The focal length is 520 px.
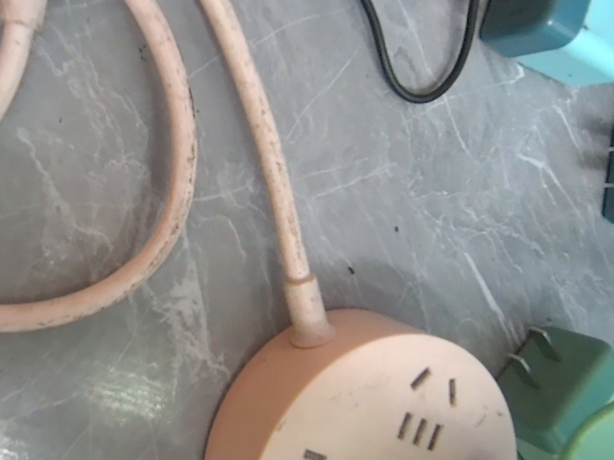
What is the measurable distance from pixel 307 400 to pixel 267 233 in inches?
1.96

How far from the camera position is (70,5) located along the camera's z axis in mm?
131

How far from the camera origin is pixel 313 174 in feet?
0.591

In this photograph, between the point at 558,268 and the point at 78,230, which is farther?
the point at 558,268

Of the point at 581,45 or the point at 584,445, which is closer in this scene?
the point at 581,45

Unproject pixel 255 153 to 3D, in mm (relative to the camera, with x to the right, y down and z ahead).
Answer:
(-17, -22, 167)

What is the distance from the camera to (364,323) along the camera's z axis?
17.7cm

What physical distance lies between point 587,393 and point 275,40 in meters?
0.157

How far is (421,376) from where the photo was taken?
6.80 inches

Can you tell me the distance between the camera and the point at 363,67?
0.188 meters

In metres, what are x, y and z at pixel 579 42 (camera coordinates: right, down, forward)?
(0.080, -0.056, 0.201)

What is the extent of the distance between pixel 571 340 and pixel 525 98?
0.085 meters

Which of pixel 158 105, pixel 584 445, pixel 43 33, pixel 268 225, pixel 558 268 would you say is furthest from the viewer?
pixel 558 268

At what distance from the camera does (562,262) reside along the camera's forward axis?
25.0 cm

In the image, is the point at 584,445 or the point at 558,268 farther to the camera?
the point at 558,268

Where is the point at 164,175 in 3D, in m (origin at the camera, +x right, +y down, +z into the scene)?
(-0.043, -0.015, 0.150)

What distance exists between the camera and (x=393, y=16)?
19.2cm

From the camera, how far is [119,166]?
0.142 m

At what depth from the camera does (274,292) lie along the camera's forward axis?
0.577 ft

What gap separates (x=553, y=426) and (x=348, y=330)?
88 millimetres

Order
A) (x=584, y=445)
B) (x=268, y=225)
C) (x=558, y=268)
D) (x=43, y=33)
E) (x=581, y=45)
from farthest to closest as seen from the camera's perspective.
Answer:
(x=558, y=268) → (x=584, y=445) → (x=581, y=45) → (x=268, y=225) → (x=43, y=33)

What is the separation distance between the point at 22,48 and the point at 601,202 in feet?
0.766

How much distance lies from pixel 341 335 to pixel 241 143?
62 millimetres
